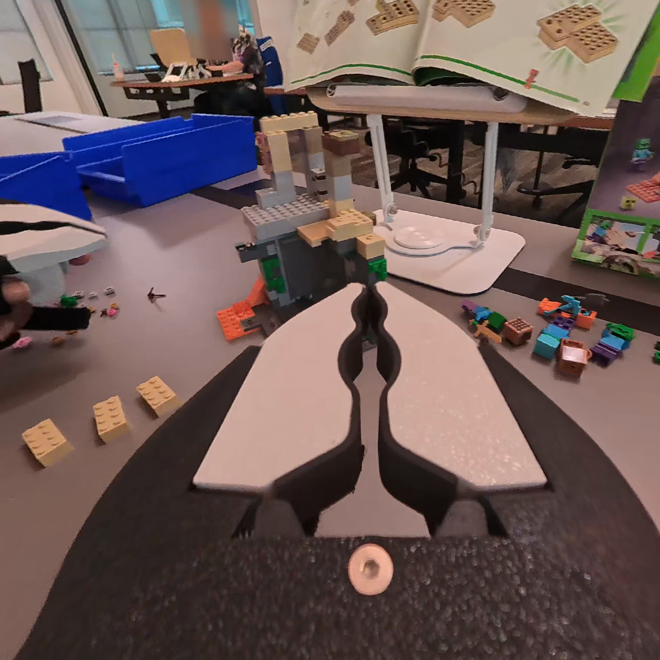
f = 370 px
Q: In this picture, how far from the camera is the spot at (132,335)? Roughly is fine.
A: 0.37 metres
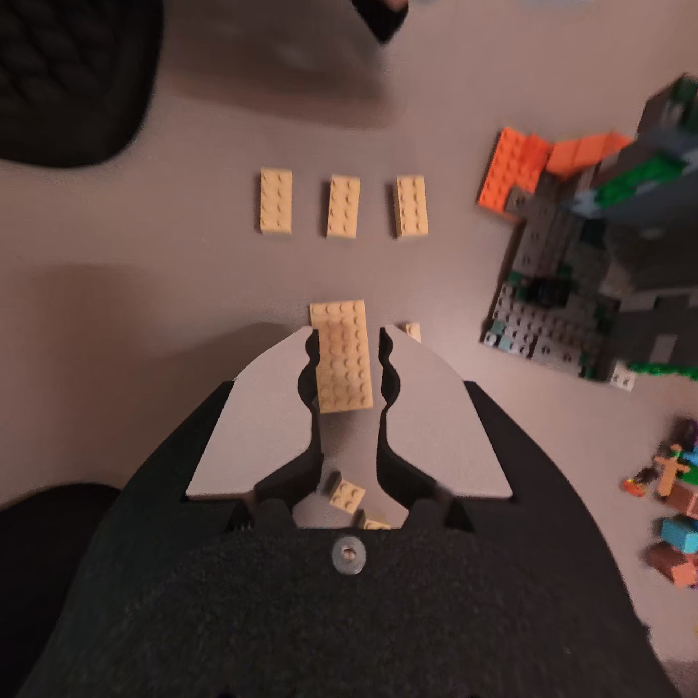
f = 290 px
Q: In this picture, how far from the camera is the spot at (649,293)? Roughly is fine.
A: 0.18 metres
